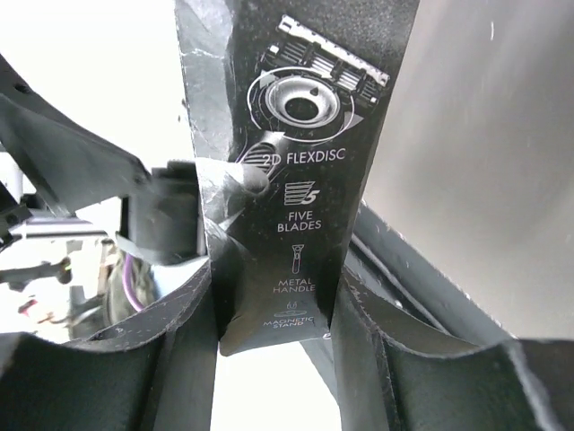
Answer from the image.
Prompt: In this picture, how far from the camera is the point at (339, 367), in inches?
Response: 4.5 in

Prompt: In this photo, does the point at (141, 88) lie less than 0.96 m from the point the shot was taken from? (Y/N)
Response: Y

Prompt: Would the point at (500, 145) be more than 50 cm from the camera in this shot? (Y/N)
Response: N

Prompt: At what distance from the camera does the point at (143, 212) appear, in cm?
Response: 28.0 cm

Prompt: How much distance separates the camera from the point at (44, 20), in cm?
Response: 43.8 cm

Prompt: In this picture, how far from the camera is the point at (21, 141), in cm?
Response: 16.6 cm

